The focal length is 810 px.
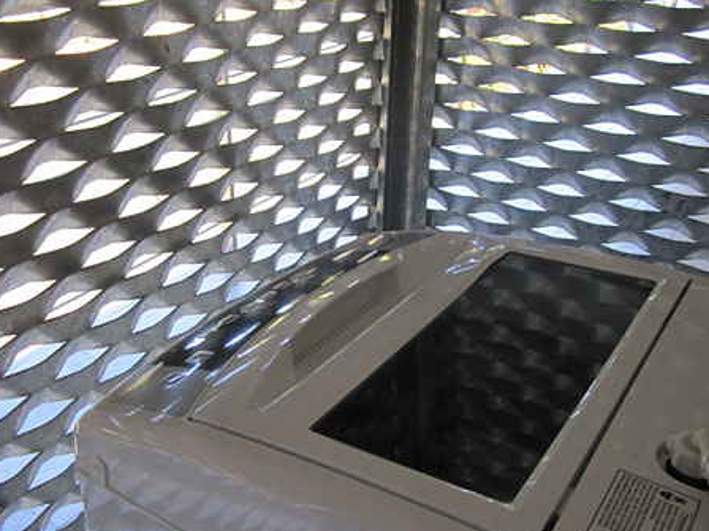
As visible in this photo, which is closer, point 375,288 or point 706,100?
point 375,288

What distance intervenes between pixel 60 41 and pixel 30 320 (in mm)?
500

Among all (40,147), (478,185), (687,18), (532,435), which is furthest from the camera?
(478,185)

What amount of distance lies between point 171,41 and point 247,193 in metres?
0.44

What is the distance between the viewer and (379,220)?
251 centimetres

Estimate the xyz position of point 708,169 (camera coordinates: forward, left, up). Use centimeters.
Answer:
(202, -86, 23)

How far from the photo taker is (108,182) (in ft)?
5.16

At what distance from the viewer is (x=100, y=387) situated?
1670 mm

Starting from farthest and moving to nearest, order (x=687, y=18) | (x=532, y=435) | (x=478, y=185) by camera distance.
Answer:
(x=478, y=185) > (x=687, y=18) > (x=532, y=435)

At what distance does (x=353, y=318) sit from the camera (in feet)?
4.51

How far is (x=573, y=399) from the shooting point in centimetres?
116

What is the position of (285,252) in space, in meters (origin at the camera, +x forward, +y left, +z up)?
(2.14, 0.18, 0.04)

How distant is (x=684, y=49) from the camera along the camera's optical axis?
6.35 feet

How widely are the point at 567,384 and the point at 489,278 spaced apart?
13.9 inches

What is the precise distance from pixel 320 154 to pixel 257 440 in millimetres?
1226

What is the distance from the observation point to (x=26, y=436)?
5.07 ft

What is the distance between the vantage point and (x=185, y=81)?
5.50 feet

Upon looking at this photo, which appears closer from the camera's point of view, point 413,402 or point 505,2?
point 413,402

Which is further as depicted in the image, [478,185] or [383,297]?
[478,185]

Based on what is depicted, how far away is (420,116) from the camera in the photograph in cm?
234

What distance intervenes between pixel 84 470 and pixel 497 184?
148 centimetres

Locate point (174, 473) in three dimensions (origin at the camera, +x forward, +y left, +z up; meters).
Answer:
(1.06, 0.24, -0.28)

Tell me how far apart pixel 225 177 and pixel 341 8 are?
0.57 meters
